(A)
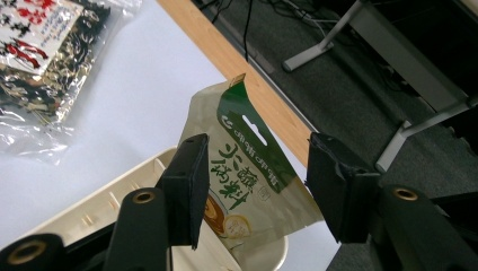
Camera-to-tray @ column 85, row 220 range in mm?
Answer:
225 millimetres
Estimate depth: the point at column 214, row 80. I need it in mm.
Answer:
368 millimetres
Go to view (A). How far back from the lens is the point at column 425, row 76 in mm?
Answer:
1341 millimetres
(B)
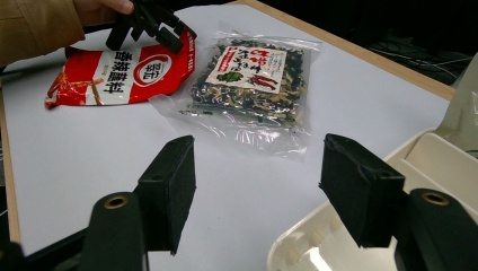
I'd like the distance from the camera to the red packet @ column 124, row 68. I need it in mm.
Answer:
394 millimetres
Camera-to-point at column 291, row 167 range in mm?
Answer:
266 millimetres
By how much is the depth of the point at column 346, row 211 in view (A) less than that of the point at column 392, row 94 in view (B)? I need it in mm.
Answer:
279 millimetres
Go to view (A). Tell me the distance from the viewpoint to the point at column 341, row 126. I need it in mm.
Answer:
1420 millimetres
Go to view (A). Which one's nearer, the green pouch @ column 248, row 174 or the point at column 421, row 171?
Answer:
the green pouch @ column 248, row 174
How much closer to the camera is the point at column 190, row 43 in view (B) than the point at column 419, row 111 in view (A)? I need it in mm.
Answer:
1357 millimetres
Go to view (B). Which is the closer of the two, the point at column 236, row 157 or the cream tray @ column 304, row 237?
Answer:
the cream tray @ column 304, row 237
